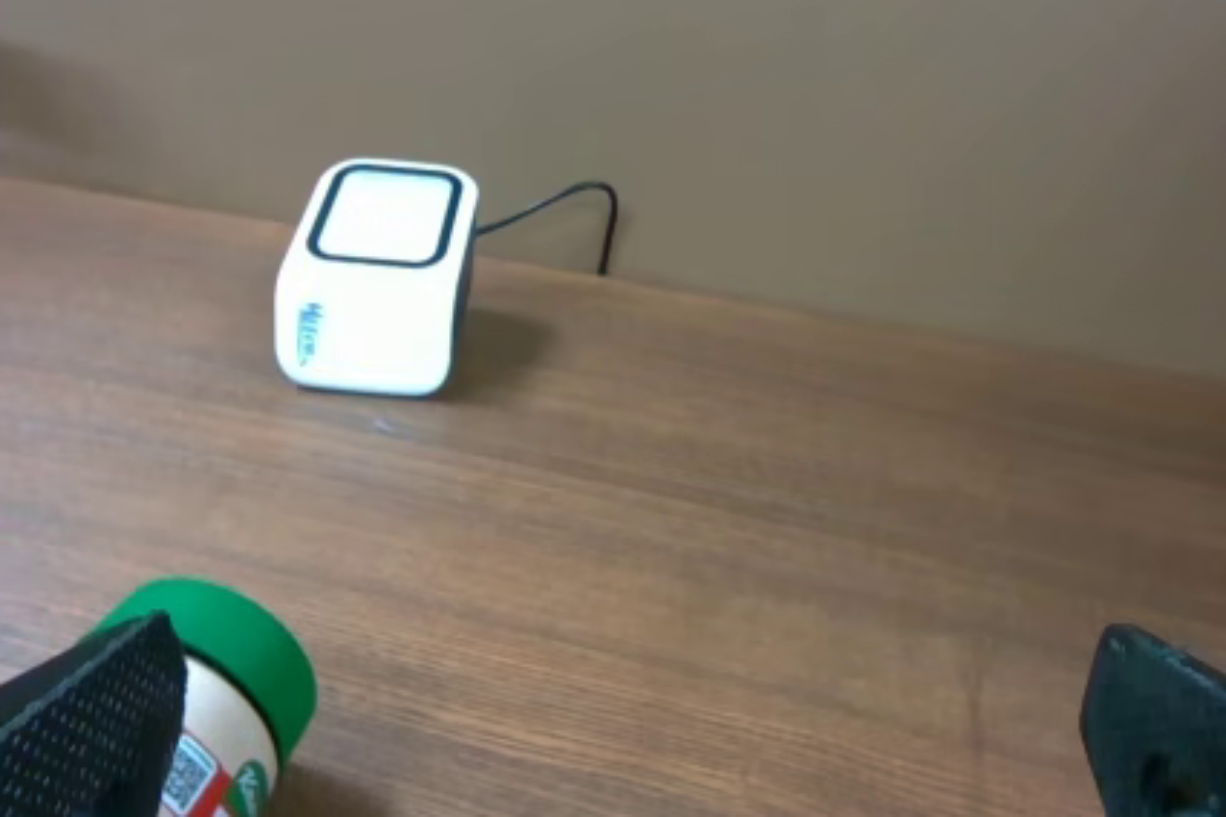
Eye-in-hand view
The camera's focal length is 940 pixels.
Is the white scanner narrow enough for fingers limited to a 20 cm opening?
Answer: yes
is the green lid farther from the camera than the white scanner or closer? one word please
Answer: closer
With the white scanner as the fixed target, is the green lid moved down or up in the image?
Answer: up
